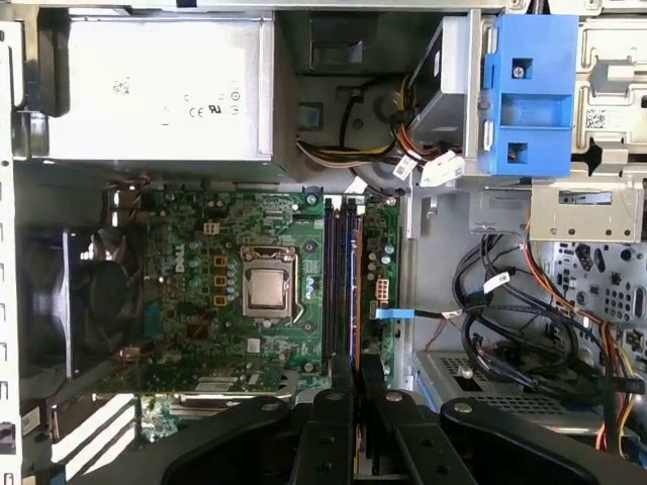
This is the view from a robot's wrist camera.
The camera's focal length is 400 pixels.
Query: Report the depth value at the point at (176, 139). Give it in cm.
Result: 22.4 cm
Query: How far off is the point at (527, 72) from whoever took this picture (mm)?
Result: 208 mm
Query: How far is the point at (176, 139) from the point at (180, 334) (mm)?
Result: 219 mm
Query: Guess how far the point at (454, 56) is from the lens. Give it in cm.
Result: 21.4 cm
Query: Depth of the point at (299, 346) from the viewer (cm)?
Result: 37.7 cm
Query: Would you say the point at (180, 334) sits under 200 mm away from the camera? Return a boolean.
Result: false
